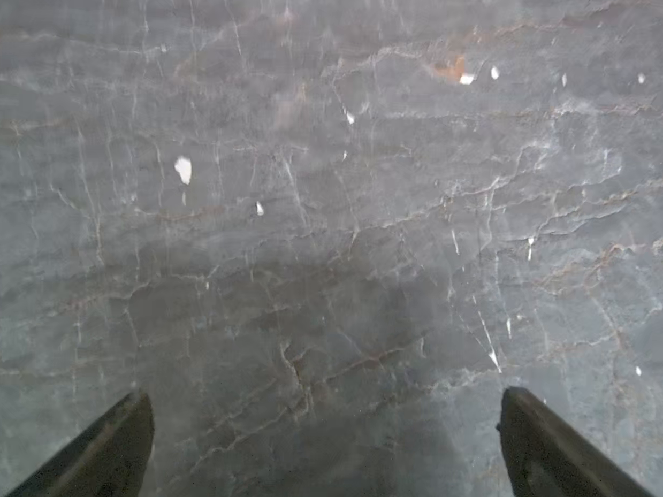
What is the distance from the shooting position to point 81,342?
12.3cm

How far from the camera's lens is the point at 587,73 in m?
0.17

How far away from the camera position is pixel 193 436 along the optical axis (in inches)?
4.72

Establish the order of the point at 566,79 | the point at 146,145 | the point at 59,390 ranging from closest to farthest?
1. the point at 59,390
2. the point at 146,145
3. the point at 566,79

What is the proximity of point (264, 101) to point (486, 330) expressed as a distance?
4.81 inches

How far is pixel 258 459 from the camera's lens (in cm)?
12.0

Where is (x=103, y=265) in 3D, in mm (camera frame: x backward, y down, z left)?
(-129, 5, 82)

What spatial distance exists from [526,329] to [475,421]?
0.119 feet

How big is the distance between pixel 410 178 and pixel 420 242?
0.03 m

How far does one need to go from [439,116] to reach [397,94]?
20 mm

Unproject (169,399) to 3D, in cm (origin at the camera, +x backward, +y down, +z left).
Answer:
(-12.1, 4.5, 5.3)

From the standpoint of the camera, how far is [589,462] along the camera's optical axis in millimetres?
76

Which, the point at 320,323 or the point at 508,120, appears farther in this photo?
the point at 508,120

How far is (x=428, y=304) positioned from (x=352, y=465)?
0.183 feet

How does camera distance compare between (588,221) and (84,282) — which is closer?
(84,282)

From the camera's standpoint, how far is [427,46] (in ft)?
0.53

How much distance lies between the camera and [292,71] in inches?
6.04

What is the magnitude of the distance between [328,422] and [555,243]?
108 mm

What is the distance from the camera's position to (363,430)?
0.409ft

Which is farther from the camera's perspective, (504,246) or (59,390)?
(504,246)

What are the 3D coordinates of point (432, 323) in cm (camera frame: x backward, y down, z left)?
(-13.4, 2.5, -3.6)

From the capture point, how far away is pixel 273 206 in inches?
5.47

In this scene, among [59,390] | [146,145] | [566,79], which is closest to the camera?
[59,390]
